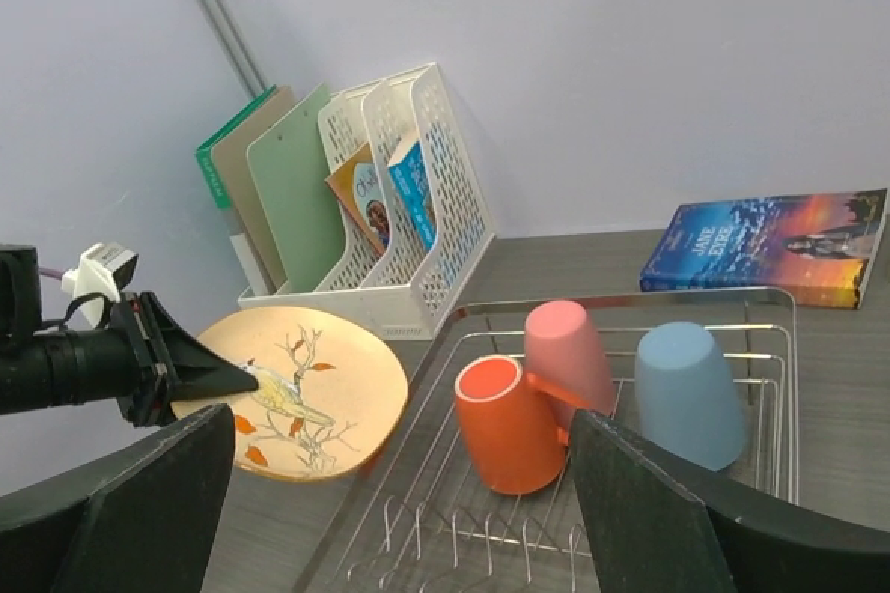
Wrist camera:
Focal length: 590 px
Q1. To place a caption next to the orange mug inside the gap between the orange mug and the gripper, should it sit to the right or left of the orange mug? Format: JSON
A1. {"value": "left"}

Q2. Which half of the picture (right or left) would you mask so that the light blue cup disappears? Format: JSON
A2. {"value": "right"}

Q3. If objects are stored in an array ordered by image column, with index 0 at the left, which gets the last index: the orange mug or the light blue cup? Format: JSON
A3. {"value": "the light blue cup"}

